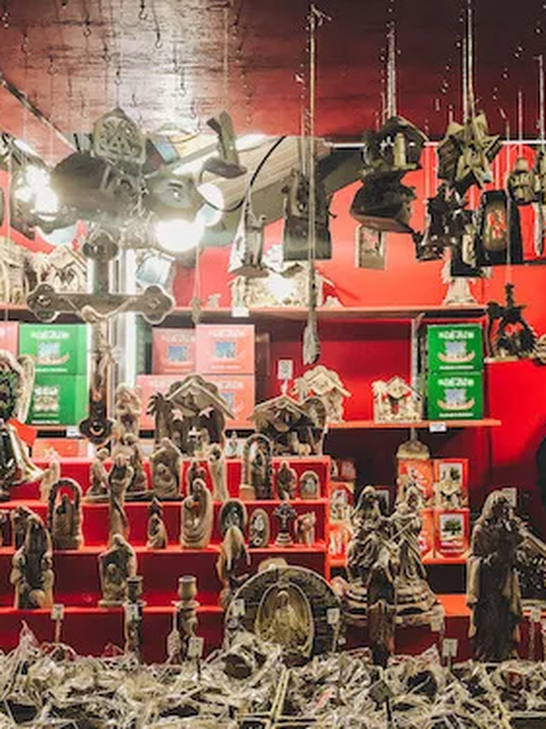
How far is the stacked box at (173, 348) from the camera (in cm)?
475.8
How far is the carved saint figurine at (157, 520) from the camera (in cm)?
336.5
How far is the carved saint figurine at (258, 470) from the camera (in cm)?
357.2
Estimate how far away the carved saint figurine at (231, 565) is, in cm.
317.0
